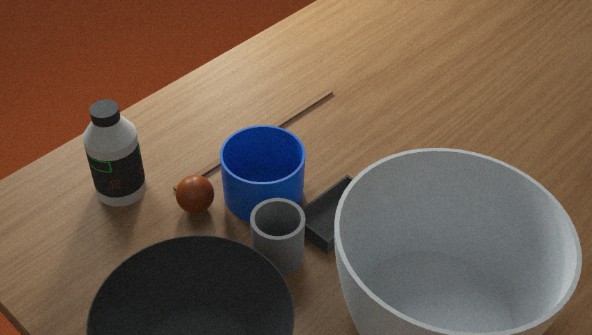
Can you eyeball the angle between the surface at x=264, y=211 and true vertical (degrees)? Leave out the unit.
0
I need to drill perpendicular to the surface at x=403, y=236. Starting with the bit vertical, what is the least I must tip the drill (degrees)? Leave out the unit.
73
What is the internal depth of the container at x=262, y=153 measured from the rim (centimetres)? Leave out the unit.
6.1
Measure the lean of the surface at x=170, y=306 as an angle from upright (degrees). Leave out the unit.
52
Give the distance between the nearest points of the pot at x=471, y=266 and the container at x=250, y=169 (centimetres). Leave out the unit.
9.2
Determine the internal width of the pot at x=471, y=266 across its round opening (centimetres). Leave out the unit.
20.4
